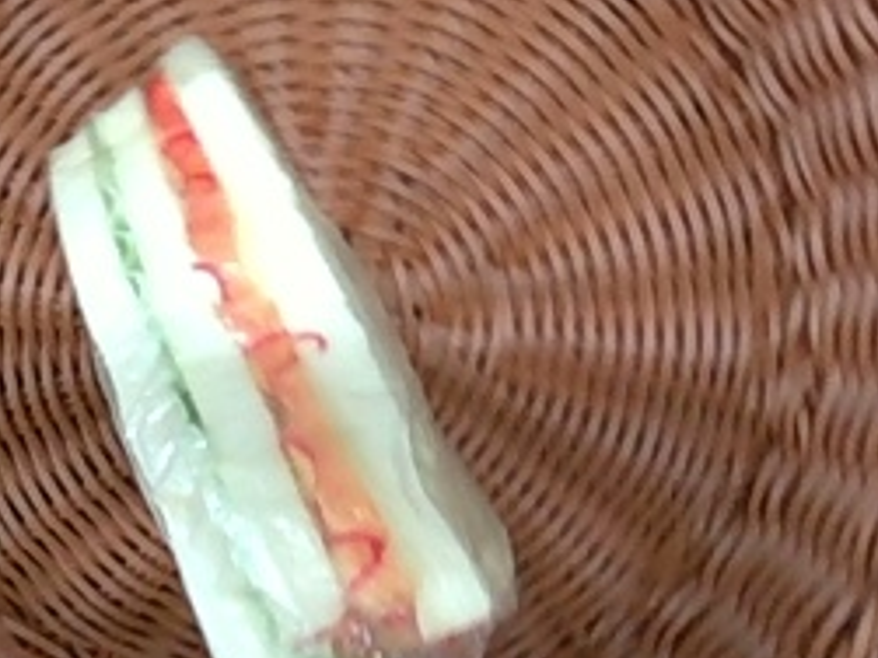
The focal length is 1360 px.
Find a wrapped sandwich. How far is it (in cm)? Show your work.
Position in the image: (274, 435)
Edge pixels: (141, 479), (397, 341)
Apparent span = √((397 − 141)² + (479 − 341)²) = 291 px
Real span ≈ 5.5 cm
Distance = focal length × real span / apparent span = 1360 × 5.5 / 291 = 25.7 cm
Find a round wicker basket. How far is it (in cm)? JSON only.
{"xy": [732, 57], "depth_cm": 31.0}
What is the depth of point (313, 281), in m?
0.258
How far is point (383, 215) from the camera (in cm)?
32.3
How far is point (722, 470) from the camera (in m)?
0.327
